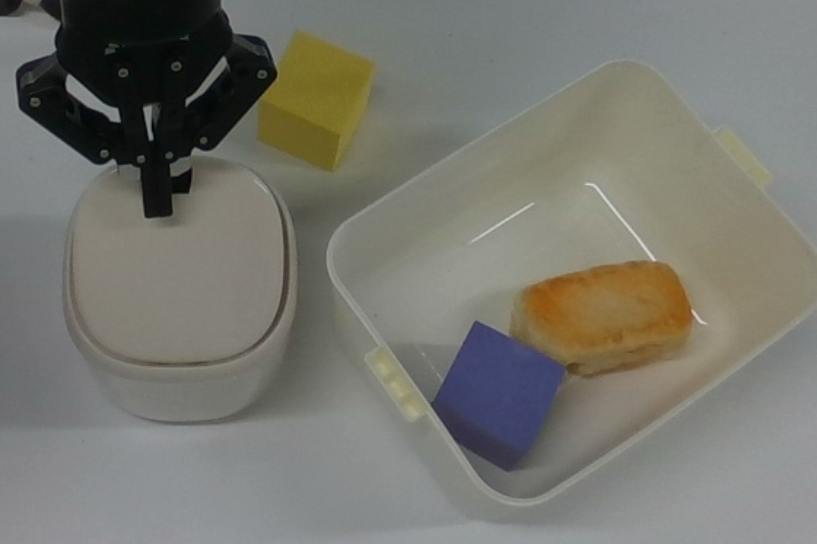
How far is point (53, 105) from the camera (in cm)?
62.0
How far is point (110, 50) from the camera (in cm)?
60.8
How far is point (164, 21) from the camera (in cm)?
57.4
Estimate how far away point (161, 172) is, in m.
0.662
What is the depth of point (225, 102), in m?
0.641
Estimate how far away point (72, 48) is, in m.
0.604
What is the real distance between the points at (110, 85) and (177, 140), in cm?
5.5
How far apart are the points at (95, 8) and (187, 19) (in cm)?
4.1
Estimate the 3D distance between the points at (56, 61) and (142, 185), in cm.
8.9
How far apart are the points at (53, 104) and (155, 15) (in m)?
0.082
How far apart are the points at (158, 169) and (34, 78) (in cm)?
8.2
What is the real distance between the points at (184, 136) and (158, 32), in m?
0.092
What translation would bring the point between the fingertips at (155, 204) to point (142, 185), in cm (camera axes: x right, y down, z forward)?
-0.5, -1.1, -1.9
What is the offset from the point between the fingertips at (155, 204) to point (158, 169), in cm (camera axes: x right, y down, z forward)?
0.4, -1.9, -2.9
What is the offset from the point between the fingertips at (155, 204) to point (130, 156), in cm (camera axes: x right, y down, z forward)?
-0.9, -2.6, -4.0
